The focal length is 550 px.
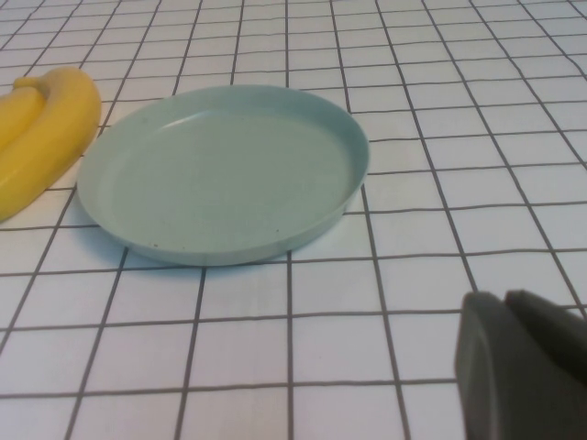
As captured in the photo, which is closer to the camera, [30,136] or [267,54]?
[30,136]

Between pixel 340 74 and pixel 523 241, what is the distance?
0.860 ft

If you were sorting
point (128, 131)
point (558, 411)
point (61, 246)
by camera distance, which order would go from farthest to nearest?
point (128, 131) → point (61, 246) → point (558, 411)

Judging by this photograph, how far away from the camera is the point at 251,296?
1.019 ft

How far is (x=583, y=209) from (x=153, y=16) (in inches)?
20.86

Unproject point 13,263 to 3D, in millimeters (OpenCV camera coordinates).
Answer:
(-169, 19, 342)

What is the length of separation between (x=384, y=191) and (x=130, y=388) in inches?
8.19

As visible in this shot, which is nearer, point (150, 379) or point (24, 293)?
point (150, 379)

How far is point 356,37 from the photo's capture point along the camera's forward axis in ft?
1.954

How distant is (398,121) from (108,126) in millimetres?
241

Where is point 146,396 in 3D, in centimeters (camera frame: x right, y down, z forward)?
(-6.9, 7.8, 26.5)

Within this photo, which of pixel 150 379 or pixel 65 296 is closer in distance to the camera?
pixel 150 379

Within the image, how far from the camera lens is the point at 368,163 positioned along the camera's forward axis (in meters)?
0.377

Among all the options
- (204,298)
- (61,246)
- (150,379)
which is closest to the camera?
(150,379)

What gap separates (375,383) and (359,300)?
0.176ft

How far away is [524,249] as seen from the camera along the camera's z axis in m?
0.330

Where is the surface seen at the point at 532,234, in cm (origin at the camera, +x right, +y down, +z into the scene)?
(14.6, 0.1, 34.0)

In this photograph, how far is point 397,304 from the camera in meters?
0.301

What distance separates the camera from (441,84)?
1.640 ft

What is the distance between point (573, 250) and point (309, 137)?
201 mm

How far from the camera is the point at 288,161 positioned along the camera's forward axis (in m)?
0.407

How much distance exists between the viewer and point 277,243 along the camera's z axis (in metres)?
0.321

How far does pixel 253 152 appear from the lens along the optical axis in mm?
419
